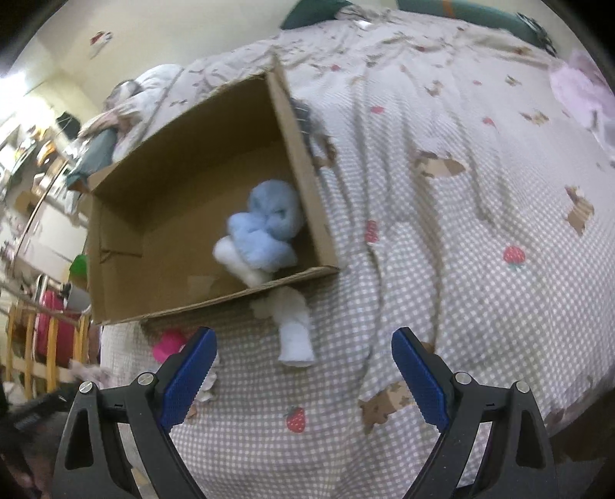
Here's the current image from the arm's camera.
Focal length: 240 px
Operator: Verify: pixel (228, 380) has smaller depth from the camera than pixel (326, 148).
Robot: yes
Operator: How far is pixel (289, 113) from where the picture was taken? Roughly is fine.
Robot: roughly 17 cm
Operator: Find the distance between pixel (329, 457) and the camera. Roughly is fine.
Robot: roughly 15 cm
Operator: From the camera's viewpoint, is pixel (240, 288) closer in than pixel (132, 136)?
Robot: yes
